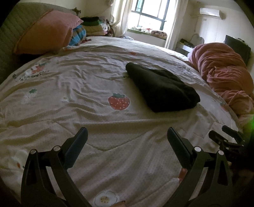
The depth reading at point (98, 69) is 37.5 centimeters.
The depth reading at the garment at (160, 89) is 22.8 centimeters.
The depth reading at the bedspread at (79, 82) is 29.2 centimeters.
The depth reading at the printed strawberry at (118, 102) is 25.0 centimeters.
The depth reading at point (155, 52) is 97.8 centimeters.
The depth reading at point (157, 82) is 25.2 centimeters.
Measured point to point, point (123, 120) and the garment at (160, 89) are 11.6 centimeters apart.
